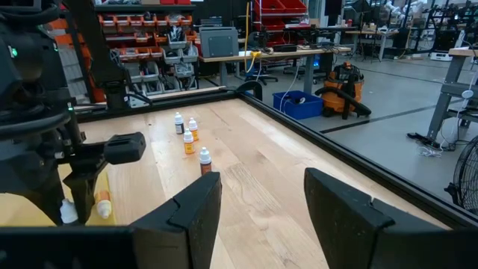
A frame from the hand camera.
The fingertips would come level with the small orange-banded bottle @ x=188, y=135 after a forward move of 33.9 cm.
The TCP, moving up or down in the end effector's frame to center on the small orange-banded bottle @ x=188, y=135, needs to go 10.8 cm down.
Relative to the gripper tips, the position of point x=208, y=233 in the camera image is lower.
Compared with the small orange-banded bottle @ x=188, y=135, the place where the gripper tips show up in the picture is lower.
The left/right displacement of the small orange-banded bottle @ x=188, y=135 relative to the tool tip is 11.0 cm to the left.
